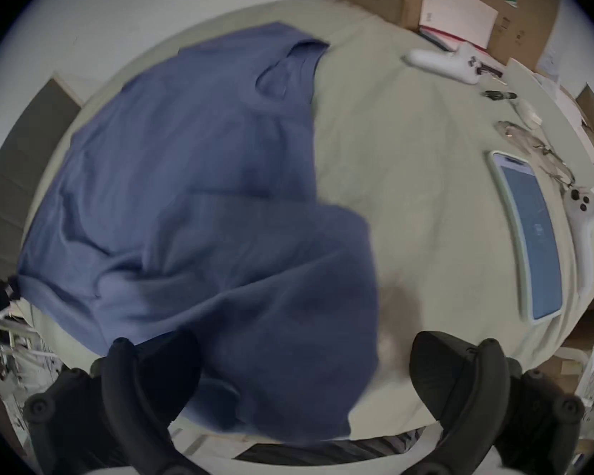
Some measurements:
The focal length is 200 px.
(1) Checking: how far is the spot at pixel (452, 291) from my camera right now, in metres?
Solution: Roughly 0.093 metres.
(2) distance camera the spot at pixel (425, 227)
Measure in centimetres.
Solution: It's about 10.4 centimetres away.
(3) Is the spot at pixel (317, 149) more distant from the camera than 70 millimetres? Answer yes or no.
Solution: yes
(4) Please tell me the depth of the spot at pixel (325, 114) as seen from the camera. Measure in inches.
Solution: It's roughly 5.3 inches from the lens.
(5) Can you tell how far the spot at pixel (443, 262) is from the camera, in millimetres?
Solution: About 98 millimetres.
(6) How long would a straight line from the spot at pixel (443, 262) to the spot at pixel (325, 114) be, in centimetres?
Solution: Best guess: 13.1 centimetres.
